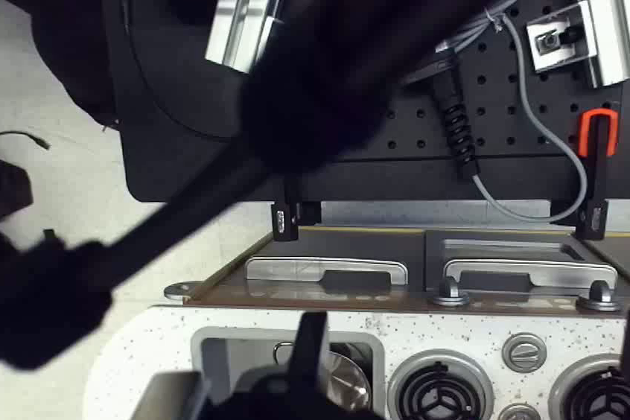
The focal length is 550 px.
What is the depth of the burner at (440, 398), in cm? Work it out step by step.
Real size: about 12.9 cm
Endpoints: (389, 398), (491, 398)
Size in the image = 491 - 389 = 102 px
Distance from the camera = focal length * real size / size in the image = 550 * 12.9 / 102 = 69.6 cm
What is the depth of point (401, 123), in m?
0.493
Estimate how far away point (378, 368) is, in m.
0.699
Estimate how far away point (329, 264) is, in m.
0.810
